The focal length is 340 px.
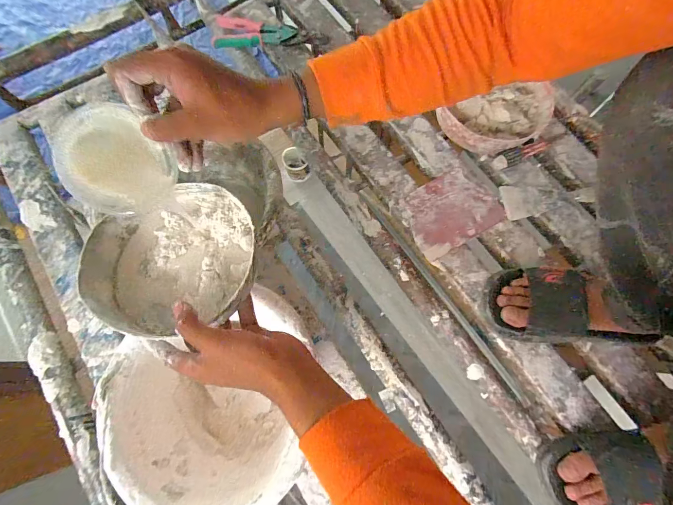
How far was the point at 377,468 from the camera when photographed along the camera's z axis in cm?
23.5

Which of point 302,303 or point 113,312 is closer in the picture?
point 113,312

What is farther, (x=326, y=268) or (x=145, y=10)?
(x=145, y=10)

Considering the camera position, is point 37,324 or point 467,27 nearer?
point 467,27

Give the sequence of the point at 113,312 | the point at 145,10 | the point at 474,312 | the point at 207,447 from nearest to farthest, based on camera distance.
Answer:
the point at 113,312 → the point at 207,447 → the point at 474,312 → the point at 145,10

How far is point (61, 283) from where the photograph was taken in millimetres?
587

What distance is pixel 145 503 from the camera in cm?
34.5

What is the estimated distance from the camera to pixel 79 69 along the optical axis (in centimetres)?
83.5

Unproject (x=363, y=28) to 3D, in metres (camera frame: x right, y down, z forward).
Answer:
(0.060, -0.504, 0.758)

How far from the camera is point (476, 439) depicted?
2161 mm

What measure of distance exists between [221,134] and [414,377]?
222.5 cm

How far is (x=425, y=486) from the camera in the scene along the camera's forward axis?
0.771 feet

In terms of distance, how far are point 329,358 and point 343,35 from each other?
2.253ft

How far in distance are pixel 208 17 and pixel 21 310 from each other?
0.732 m

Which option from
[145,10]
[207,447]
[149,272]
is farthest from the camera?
[145,10]

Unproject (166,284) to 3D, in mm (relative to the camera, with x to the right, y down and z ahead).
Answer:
(-187, 36, 370)

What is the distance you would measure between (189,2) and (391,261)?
2.734 feet

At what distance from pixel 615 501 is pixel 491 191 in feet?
1.594

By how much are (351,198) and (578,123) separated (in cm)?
49.1

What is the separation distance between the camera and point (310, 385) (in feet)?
0.911

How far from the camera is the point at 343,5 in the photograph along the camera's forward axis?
784mm

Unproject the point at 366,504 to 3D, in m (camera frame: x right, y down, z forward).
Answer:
(0.020, 0.166, 0.223)

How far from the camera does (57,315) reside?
59.0cm
